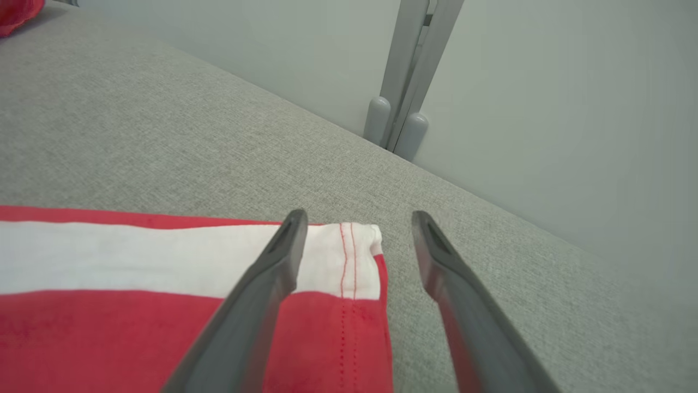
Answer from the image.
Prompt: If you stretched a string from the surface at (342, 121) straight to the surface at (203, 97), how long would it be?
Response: about 35.8 centimetres

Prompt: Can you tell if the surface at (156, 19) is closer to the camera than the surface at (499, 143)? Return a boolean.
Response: false

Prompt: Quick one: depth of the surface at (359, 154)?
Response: about 20.6 centimetres

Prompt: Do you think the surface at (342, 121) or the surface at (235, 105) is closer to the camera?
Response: the surface at (235, 105)

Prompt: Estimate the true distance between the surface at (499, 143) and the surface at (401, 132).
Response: about 16.6 centimetres

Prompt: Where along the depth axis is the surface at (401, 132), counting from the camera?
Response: about 50.4 centimetres

